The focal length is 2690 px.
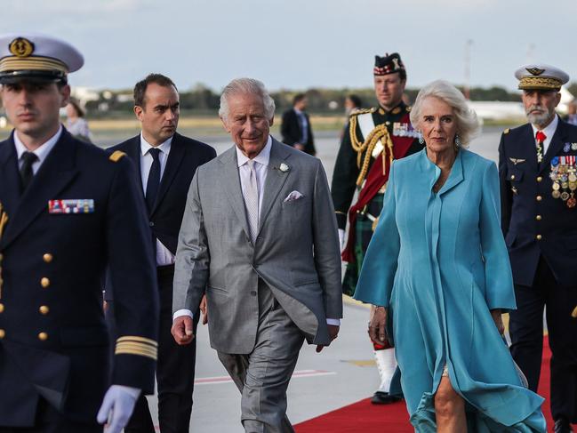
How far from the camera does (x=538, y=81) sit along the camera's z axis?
48.4 feet

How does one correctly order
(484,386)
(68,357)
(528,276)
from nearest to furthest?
(68,357) → (484,386) → (528,276)

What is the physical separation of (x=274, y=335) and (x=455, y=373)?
2.67ft

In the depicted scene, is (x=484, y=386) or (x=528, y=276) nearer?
(x=484, y=386)

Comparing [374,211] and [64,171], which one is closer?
[64,171]

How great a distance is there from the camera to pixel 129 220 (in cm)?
789

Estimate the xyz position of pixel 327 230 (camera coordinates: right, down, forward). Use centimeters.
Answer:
(17, 6, 1173)

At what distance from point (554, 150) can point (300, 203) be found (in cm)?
339

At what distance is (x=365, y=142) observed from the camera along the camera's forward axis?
53.1 ft

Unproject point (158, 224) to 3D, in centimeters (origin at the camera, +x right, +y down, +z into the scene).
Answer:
(-63, 4, 1304)

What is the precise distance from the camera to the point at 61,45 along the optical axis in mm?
8148

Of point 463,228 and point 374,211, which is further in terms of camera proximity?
point 374,211

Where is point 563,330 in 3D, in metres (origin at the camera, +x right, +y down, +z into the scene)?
(1.49, 0.62, 14.56)

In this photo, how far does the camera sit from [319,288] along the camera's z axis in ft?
38.4

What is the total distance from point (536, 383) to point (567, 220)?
916mm

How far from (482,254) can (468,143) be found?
0.65 metres

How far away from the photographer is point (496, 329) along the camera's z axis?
11.4 meters

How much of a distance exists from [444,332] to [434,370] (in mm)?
173

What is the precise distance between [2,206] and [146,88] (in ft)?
18.7

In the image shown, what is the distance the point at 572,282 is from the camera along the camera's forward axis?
567 inches

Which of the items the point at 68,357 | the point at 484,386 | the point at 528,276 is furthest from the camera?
the point at 528,276

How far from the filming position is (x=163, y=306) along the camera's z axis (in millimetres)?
12922

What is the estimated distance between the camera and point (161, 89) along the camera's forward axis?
44.1ft
